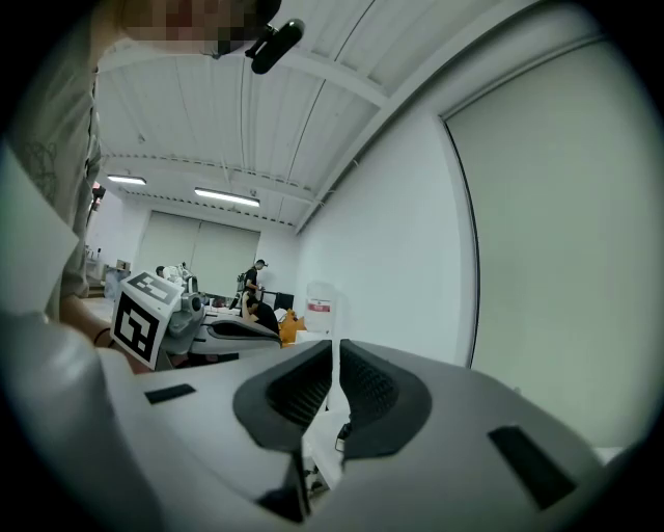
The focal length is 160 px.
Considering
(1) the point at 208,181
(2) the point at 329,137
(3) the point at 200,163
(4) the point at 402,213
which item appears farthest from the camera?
(1) the point at 208,181

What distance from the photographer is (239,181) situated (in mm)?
2180

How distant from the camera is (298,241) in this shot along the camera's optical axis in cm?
440.3

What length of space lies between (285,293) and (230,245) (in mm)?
2002

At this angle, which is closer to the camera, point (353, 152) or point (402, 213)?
point (402, 213)

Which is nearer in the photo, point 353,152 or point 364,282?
point 364,282

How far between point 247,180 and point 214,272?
2.787 m

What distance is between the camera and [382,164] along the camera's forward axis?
1.229 m

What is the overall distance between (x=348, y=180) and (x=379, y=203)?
0.981 meters

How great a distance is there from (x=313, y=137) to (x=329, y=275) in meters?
1.667

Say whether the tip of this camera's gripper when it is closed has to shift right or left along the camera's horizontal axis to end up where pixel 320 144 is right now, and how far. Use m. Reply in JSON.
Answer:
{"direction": "left", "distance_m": 0.164}

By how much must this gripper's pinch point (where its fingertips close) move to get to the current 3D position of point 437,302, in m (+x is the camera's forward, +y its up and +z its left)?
(0.499, -0.122, -0.458)

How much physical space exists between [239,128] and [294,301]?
11.429ft

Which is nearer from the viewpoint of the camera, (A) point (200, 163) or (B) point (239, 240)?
(A) point (200, 163)

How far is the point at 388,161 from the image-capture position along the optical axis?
1.147 metres

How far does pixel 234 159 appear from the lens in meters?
1.918

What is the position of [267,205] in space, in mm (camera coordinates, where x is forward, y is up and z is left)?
(3335, 1320, 1533)

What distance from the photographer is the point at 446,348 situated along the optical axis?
1.667 ft

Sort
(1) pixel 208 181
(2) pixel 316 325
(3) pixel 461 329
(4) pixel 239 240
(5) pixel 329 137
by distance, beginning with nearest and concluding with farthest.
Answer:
1. (3) pixel 461 329
2. (2) pixel 316 325
3. (5) pixel 329 137
4. (1) pixel 208 181
5. (4) pixel 239 240

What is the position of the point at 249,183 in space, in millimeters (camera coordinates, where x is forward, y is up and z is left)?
(2247, 1305, 1388)

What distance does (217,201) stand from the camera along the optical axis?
3.225 meters

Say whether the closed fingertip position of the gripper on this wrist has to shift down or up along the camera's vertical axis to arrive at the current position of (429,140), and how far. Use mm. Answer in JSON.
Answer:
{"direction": "up", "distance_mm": 824}

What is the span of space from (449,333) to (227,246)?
15.529 ft

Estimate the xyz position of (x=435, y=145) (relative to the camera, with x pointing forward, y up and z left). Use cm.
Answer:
(71.3, 69.6, -60.3)

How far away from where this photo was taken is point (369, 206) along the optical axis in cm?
130.5

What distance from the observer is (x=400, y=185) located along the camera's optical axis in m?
0.969

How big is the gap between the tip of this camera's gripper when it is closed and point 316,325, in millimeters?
1363
